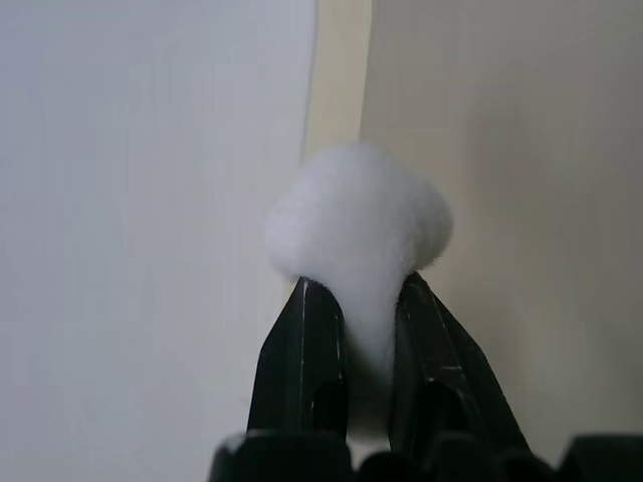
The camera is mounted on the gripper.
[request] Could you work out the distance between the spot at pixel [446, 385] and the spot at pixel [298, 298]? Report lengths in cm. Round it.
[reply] 3cm
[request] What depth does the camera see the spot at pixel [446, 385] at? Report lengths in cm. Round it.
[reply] 6cm
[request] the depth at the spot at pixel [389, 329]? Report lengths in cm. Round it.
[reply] 7cm
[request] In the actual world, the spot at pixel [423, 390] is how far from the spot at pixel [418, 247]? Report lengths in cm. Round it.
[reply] 3cm
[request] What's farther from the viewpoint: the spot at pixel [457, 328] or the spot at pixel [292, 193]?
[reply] the spot at pixel [292, 193]
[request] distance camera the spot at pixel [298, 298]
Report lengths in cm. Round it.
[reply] 7cm
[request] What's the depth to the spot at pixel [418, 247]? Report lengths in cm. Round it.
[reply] 8cm
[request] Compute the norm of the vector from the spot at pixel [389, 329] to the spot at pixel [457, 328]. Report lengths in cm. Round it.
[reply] 1cm
